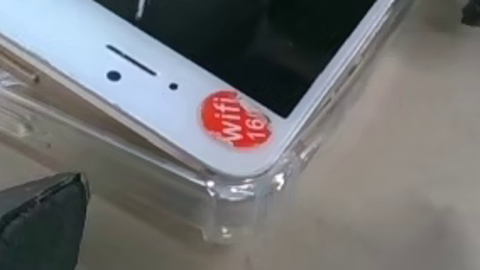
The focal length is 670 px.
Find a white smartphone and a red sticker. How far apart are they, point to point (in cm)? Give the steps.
White smartphone: at (174, 22), depth: about 11.7 cm
Red sticker: at (235, 124), depth: about 10.6 cm
Difference across the image: about 2.2 cm
Depth difference = 11.7 - 10.6 = 1.1 cm
Straight-line distance = sqrt(difference across the image^2 + depth difference^2) = sqrt(2.2^2 + 1.1^2) = 2.5 cm
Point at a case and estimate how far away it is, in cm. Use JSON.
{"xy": [134, 176], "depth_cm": 10.6}
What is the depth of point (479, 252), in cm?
12.3
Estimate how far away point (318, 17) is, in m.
0.126
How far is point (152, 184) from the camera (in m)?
0.105
